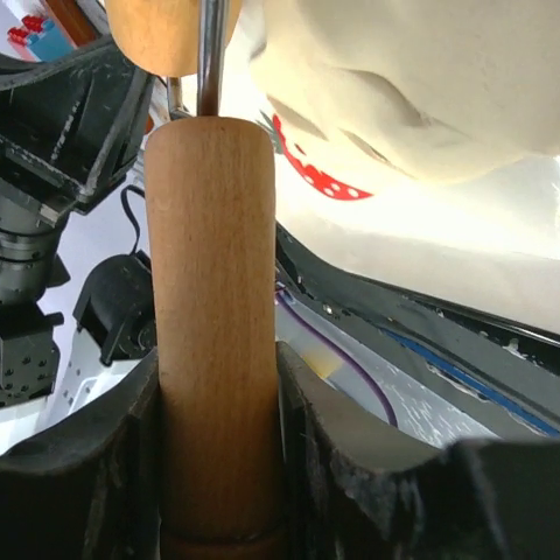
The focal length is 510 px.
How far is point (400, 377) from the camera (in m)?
0.383
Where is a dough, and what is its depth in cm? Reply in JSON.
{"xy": [434, 88], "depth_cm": 12.4}
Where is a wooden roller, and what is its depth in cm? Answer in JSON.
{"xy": [207, 156], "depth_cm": 10.7}
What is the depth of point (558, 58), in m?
0.094
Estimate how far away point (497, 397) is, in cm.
26.1
